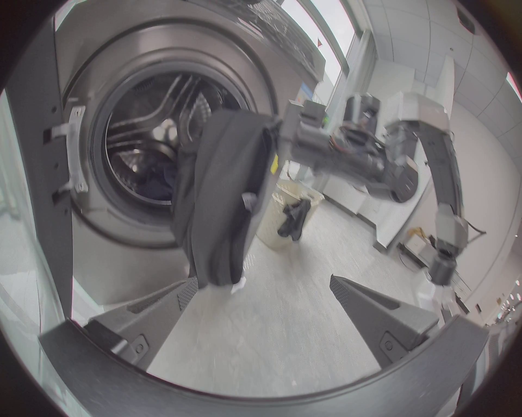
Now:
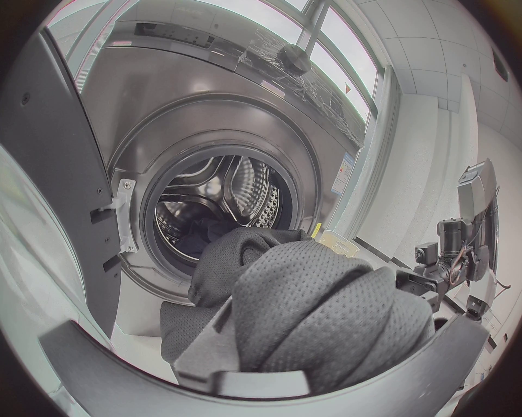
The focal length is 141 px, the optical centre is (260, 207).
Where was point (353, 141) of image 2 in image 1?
[311, 72]
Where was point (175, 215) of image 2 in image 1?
[133, 170]
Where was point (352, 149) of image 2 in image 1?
[310, 81]
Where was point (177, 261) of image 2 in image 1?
[132, 202]
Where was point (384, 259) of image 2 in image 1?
[349, 214]
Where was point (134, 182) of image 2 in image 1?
[85, 107]
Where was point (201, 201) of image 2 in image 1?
[157, 146]
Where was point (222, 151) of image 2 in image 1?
[171, 67]
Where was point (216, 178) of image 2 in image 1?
[172, 122]
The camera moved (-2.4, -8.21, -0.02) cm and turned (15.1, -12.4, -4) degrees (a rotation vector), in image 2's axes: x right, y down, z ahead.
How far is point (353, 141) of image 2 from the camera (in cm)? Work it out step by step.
Match in image 1: (311, 72)
Lens distortion: too large to triangulate
Estimated depth ≈ 29.8 cm
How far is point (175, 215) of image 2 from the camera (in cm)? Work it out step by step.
Match in image 1: (133, 170)
Lens distortion: too large to triangulate
Estimated depth ≈ 48.1 cm
